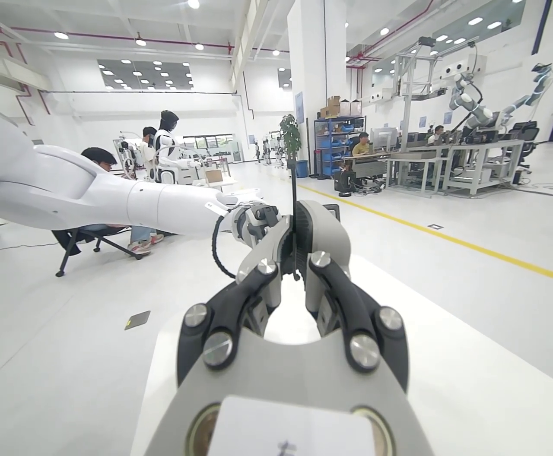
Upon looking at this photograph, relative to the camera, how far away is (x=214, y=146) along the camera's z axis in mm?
6702

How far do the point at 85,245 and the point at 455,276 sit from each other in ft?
13.68

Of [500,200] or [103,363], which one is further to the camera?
[500,200]

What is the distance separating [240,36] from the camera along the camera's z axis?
5.52 meters

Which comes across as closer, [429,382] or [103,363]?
[429,382]

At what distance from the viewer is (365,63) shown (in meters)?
6.20

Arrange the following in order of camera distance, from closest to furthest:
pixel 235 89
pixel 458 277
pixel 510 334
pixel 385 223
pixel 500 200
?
pixel 510 334
pixel 458 277
pixel 385 223
pixel 500 200
pixel 235 89

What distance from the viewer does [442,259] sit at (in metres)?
1.71

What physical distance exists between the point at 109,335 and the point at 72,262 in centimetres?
161.3

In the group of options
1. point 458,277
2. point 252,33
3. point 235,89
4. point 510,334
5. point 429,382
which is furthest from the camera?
point 235,89

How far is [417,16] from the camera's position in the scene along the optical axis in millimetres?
5088

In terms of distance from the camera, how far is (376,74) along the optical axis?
19.993 ft

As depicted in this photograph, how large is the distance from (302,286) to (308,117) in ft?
17.48

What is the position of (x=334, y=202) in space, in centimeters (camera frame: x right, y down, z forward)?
(75.3, -19.6, 350.8)

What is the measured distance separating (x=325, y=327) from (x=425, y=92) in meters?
5.26

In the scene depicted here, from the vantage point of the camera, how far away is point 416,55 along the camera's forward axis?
340.6 cm

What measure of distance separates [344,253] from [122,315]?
6.467 feet

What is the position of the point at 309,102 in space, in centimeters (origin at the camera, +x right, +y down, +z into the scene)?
(42.9, -289.3, 499.3)

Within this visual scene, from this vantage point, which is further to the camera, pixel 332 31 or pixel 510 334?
pixel 332 31

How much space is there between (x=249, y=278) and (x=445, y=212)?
333.3 cm

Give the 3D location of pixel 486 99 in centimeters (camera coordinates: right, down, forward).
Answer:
(442.3, -261.7, 439.4)

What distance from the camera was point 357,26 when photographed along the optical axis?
5.48 m

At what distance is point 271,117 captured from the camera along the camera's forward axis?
22.562ft
